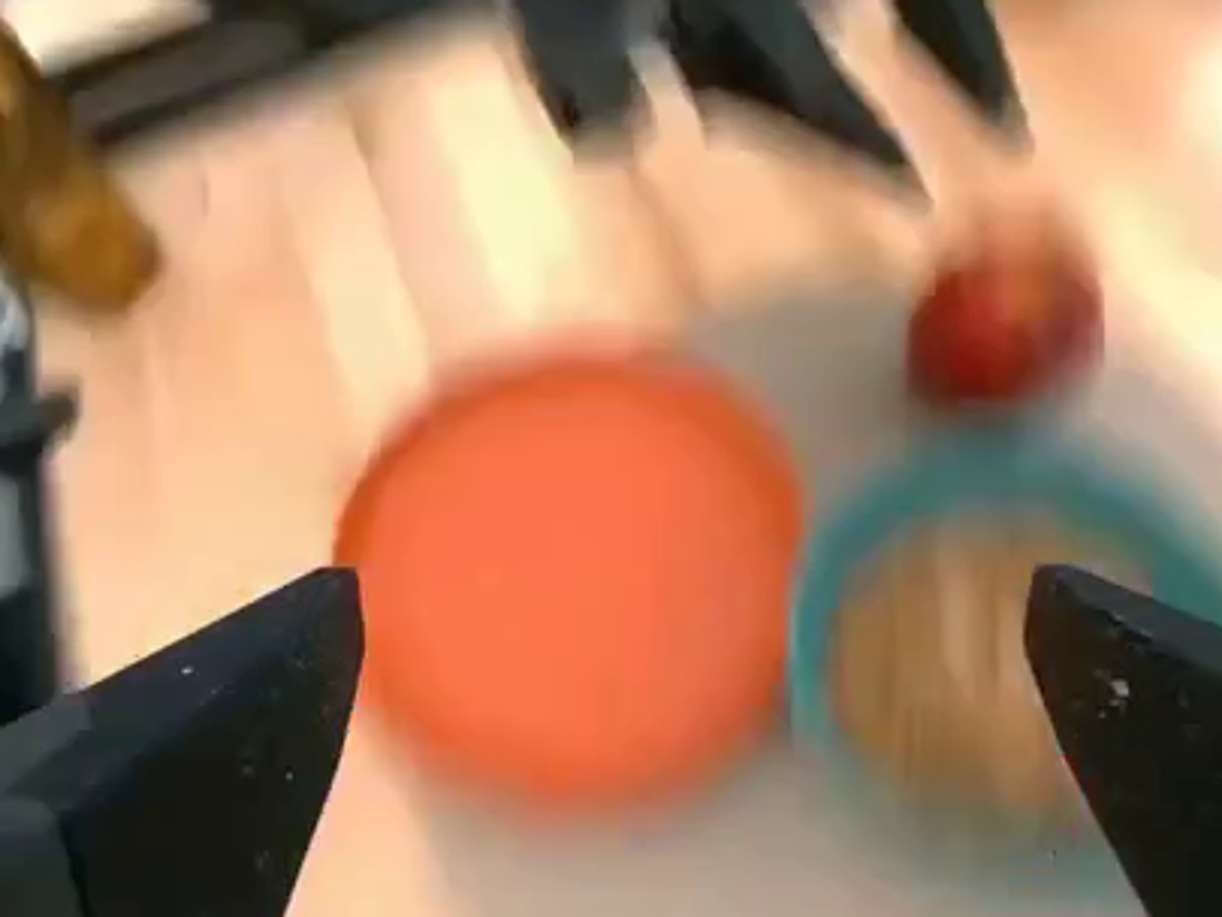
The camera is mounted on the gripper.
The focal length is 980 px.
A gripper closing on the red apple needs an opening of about 68 millimeters.
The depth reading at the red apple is 361 millimeters.
